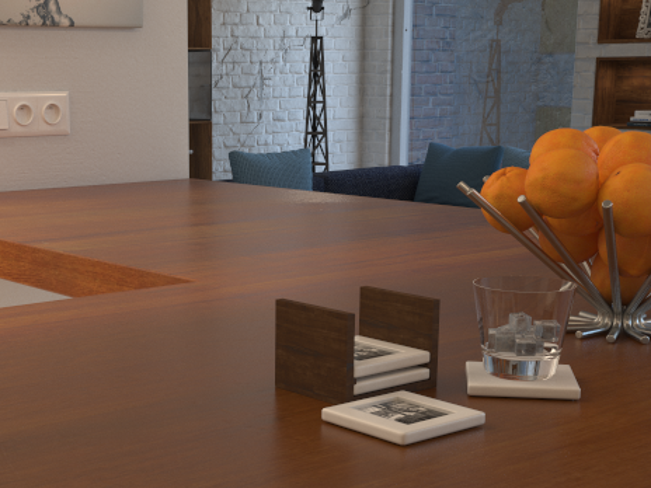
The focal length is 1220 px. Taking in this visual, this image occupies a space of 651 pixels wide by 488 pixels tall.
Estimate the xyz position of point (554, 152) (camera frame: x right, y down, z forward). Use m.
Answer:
(0.22, -0.09, 1.25)

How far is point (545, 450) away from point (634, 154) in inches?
17.2

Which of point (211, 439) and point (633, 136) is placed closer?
point (211, 439)

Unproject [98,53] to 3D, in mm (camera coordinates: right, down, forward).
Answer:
(-576, -480, 3126)

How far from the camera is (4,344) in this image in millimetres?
1279

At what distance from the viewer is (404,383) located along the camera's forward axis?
3.60ft

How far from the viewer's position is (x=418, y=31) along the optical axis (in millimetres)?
8118

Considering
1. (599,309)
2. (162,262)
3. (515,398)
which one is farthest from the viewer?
(162,262)

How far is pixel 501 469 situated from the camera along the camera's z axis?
2.93 feet

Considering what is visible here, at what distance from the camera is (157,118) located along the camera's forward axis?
3.27 m

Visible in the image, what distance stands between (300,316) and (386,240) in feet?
3.44

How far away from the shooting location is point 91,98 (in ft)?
10.3

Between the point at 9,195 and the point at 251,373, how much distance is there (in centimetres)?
185

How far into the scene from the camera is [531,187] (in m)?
1.25

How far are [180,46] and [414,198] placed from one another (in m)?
4.10

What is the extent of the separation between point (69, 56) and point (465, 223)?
4.01ft

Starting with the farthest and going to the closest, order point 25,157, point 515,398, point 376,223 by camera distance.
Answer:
point 25,157, point 376,223, point 515,398

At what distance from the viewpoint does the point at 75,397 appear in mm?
1069

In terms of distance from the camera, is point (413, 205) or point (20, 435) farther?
point (413, 205)

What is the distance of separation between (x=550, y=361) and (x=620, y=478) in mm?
234

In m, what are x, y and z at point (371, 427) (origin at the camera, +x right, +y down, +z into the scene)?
(0.04, 0.14, 0.96)

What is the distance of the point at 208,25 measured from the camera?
22.9ft

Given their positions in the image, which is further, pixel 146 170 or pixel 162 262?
pixel 146 170
